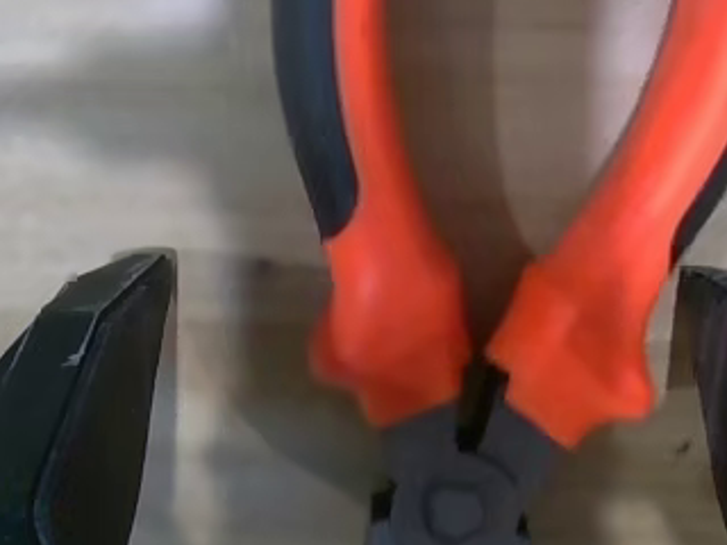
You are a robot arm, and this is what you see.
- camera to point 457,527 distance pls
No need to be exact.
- 119 mm.
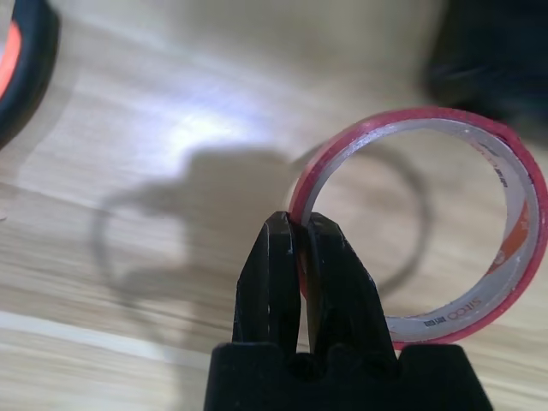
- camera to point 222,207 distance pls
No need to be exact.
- 166 mm.
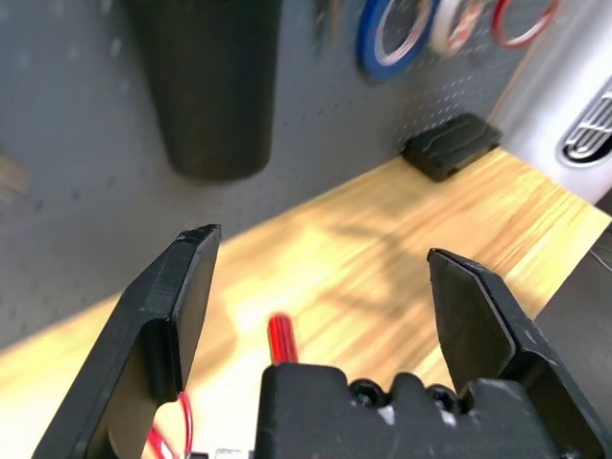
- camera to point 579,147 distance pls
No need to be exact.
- 883 mm.
